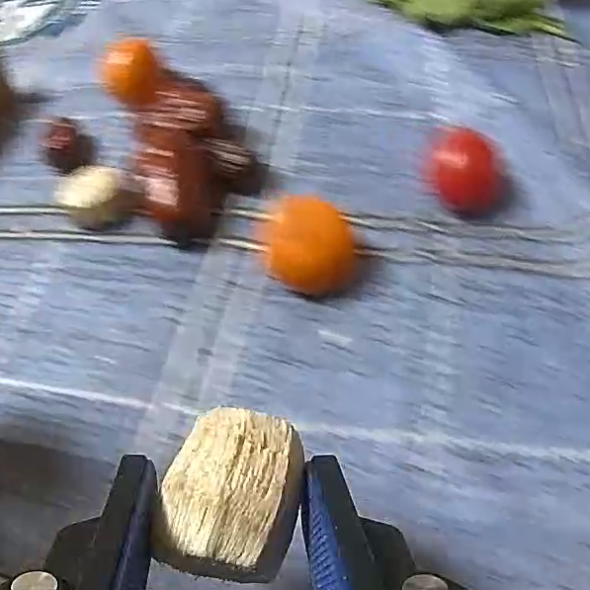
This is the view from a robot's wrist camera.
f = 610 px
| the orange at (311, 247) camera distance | 0.190 m. |
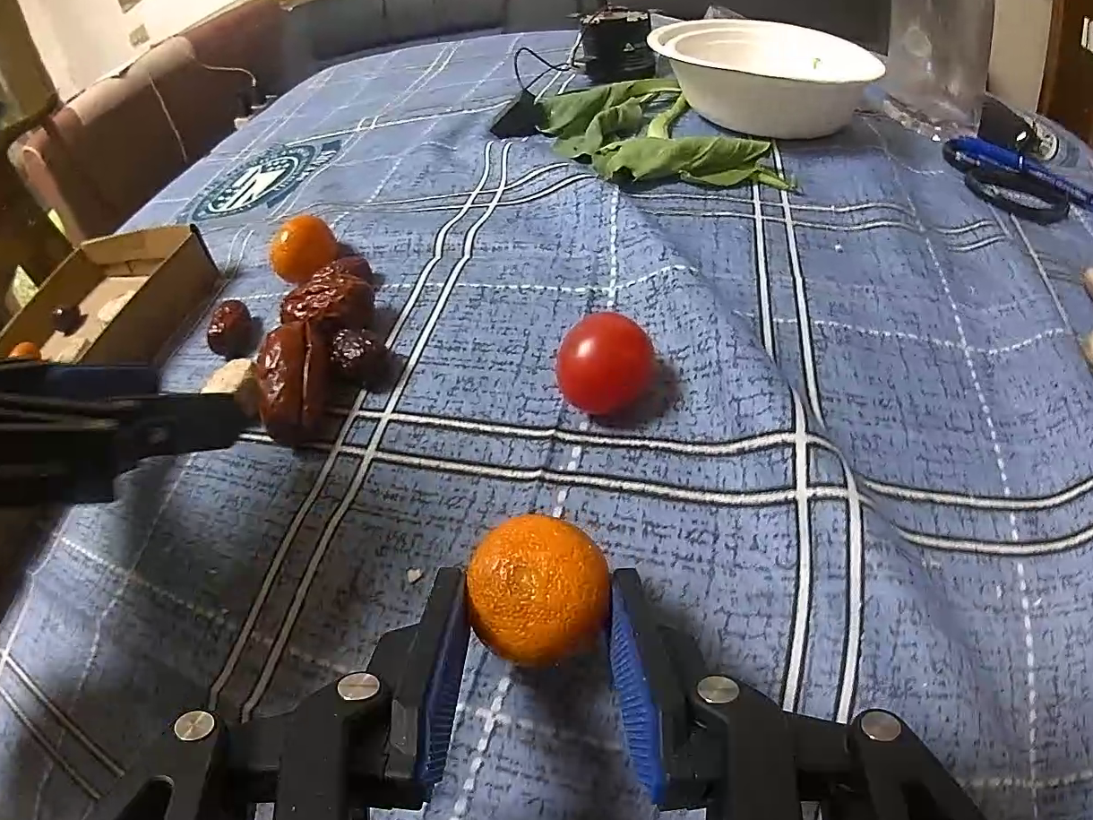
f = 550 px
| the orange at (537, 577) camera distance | 0.106 m. |
